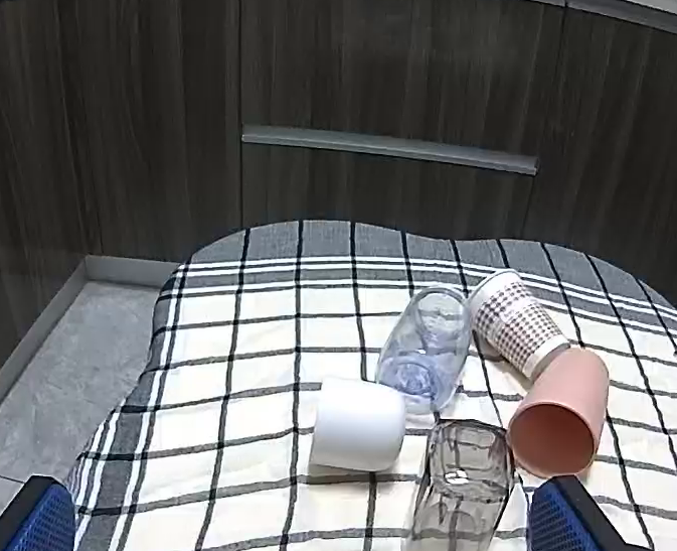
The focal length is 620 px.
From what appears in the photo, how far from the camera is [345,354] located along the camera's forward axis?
1.871ft

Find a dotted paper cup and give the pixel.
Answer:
[516,326]

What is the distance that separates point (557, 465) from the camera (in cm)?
45.7

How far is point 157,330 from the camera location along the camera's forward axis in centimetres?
58.1

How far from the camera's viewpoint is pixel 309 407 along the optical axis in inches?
20.01

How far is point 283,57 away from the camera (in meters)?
1.119

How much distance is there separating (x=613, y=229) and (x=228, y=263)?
88.9 cm

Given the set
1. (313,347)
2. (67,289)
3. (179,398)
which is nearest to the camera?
(179,398)

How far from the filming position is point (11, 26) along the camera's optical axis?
0.930 metres

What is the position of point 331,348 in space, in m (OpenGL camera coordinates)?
(-0.006, -0.067, -0.575)

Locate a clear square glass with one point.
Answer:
(456, 498)

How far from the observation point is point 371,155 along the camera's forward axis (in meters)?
1.207

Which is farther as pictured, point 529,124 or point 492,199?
point 492,199

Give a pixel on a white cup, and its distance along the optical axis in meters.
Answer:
(360, 427), 0.421 meters

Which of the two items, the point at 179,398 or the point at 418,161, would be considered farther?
the point at 418,161

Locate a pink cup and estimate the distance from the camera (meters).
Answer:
(556, 422), 0.462 meters

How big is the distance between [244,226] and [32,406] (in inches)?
23.09

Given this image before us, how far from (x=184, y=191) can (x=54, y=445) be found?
0.591 meters

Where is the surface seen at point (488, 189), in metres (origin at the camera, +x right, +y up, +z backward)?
(0.302, 0.174, -1.217)

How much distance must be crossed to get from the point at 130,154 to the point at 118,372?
462mm

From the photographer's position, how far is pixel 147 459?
44.5cm
